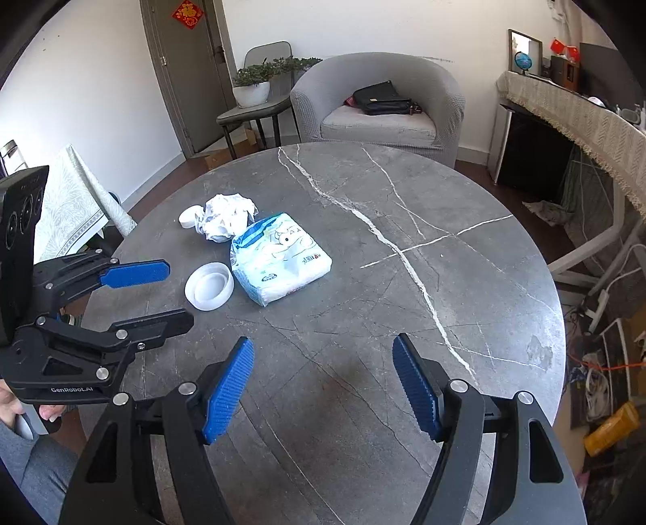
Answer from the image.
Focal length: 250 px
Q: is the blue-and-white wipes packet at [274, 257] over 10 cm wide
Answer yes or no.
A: no
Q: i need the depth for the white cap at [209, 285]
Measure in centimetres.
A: 18.4
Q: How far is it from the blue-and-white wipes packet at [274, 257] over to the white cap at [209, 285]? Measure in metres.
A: 0.060
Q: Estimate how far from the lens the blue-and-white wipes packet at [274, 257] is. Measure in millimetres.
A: 177
